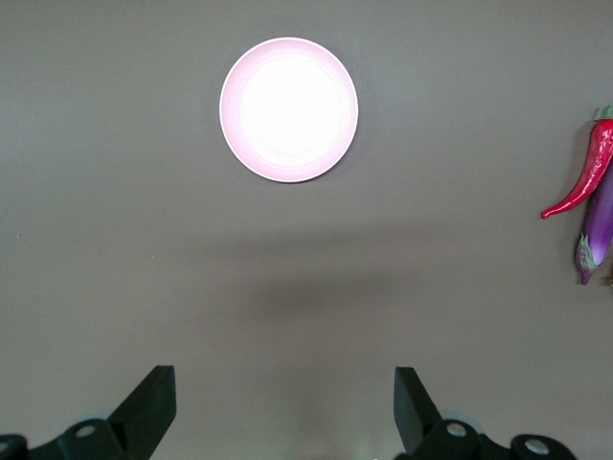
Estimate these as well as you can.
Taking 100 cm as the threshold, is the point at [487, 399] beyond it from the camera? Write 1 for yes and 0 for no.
0

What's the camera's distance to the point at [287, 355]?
62.8 cm

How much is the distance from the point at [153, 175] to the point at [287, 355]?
36.3 cm

